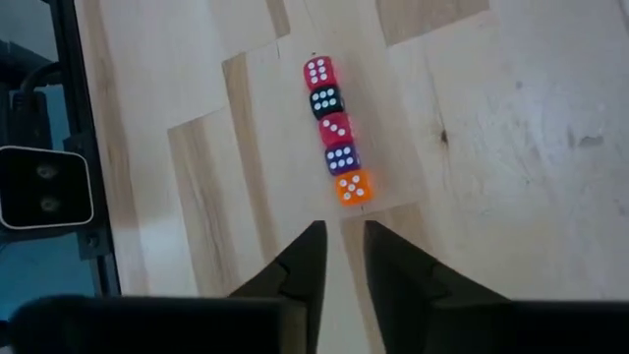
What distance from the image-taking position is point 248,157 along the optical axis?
0.171 metres

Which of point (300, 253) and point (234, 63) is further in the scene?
point (234, 63)

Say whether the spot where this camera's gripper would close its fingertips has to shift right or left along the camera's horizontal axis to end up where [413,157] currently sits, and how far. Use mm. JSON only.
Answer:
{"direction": "right", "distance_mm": 33}

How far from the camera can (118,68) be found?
0.203 metres

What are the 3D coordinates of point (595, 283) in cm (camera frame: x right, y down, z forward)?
(10.7, 4.0, 12.3)

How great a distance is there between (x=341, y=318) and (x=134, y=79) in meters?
0.185

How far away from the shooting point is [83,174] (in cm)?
18.9

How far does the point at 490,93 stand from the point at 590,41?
40mm

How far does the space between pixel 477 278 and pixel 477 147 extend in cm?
5.6

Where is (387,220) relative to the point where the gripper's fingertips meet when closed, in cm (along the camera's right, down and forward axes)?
(2.2, 0.1, 3.9)

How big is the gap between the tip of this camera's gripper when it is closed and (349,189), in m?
0.035

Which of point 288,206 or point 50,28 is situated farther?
point 50,28

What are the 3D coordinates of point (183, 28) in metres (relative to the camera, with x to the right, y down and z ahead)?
(-0.080, -0.090, 0.190)

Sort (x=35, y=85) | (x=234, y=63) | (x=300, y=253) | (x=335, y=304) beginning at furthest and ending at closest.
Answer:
(x=35, y=85), (x=234, y=63), (x=335, y=304), (x=300, y=253)

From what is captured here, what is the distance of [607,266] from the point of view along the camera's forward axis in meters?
0.122

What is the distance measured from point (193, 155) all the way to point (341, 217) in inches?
3.63

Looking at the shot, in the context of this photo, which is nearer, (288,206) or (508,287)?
(508,287)

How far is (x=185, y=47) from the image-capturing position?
188 millimetres

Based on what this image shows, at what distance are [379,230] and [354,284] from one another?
64 millimetres

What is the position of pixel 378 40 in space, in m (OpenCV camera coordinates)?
(0.029, -0.066, 0.154)

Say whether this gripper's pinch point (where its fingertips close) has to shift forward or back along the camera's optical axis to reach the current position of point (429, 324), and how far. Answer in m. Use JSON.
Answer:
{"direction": "back", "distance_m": 0.051}

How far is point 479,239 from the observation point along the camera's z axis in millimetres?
136

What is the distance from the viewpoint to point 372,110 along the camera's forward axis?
0.153 meters

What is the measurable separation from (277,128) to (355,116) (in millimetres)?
41

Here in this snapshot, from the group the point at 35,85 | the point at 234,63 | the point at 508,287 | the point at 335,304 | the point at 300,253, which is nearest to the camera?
the point at 300,253

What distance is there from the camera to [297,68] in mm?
166

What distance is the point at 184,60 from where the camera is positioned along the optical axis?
18.8cm
